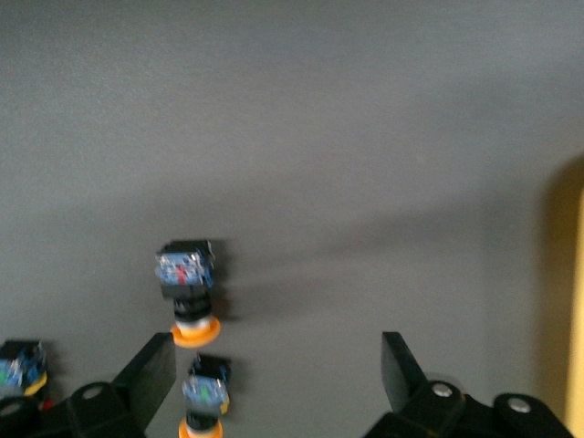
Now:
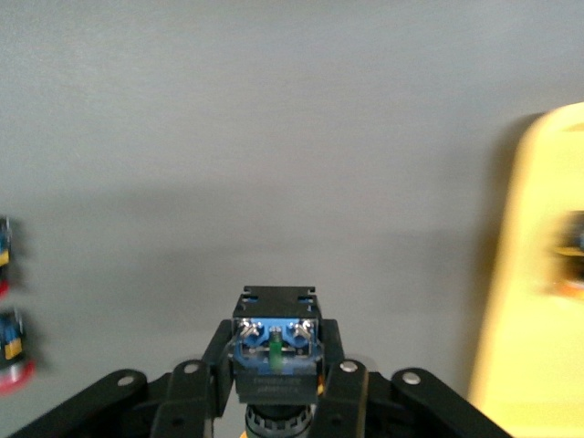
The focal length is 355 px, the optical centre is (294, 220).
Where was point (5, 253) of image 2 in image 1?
[43, 375]
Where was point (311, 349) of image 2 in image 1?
moved
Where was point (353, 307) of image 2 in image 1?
hidden
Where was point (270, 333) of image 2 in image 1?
moved
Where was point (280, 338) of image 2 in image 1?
moved
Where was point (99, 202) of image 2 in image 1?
[124, 313]
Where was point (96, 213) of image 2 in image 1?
[124, 323]
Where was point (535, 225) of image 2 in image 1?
out of view
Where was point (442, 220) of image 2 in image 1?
[496, 278]
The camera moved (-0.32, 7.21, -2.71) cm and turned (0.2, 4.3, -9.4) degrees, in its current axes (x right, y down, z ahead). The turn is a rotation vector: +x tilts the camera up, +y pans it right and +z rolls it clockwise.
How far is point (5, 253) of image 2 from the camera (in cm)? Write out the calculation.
In image 1: (43, 375)
Lens distortion: small
Corrected for the turn = (43, 375) rotated by (-0.2, -4.3, 9.4) degrees = (-24, 338)
Parallax in y = 338 - 253 = 85 px
Pixels from centre = 338 - 220 = 118 px
Depth = (focal length × move down - pixels from centre × move ahead) / parallax = (355 × 7.21 - 118 × (-2.71)) / 85 = (2559.55 - (-319.78)) / 85 = 2879.33 / 85 = 33.9 cm
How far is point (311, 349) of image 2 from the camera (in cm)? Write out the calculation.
In image 1: it moved, so can't triangulate
Depth by eye ≈ 13.2 cm
